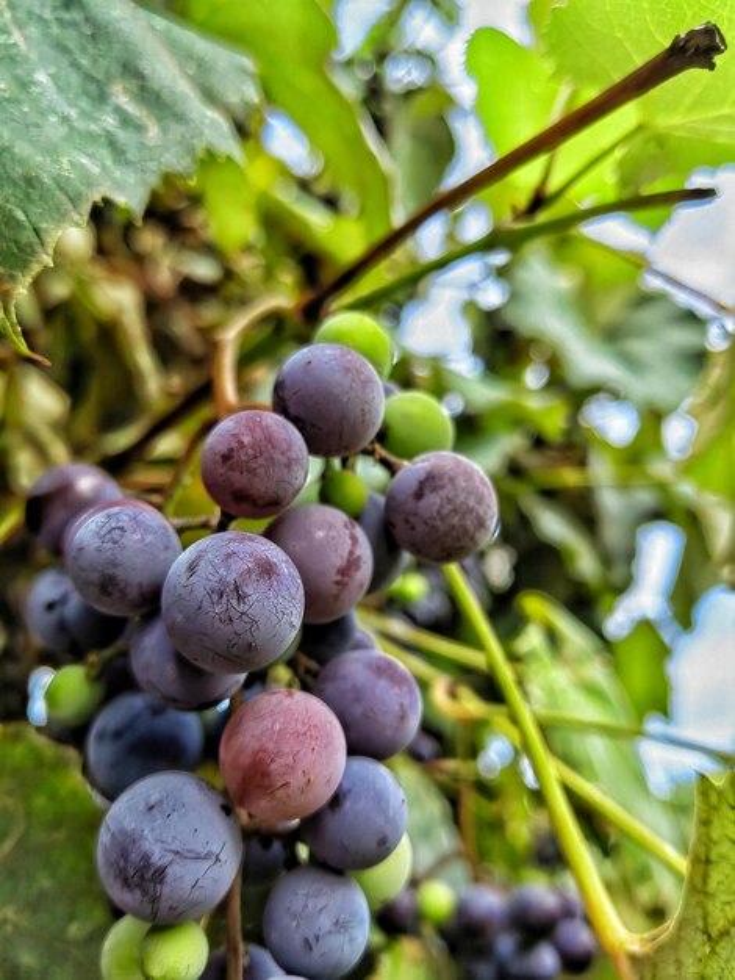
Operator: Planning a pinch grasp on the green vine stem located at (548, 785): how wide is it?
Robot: around 0.3 cm
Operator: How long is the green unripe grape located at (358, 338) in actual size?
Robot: around 1.1 cm
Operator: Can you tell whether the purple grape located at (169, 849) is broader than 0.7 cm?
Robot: yes
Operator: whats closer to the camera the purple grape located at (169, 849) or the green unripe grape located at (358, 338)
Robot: the purple grape
